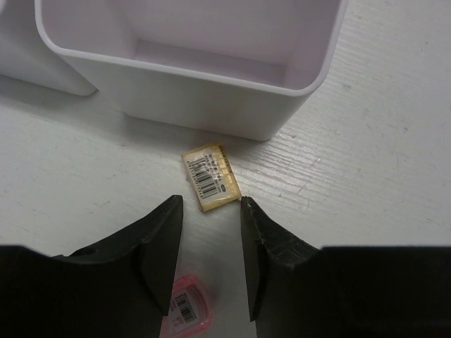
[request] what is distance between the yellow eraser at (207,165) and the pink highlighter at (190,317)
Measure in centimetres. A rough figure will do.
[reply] 7 centimetres
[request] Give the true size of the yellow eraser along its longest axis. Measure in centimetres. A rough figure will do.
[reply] 3 centimetres
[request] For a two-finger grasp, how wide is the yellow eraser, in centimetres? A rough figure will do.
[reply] 2 centimetres
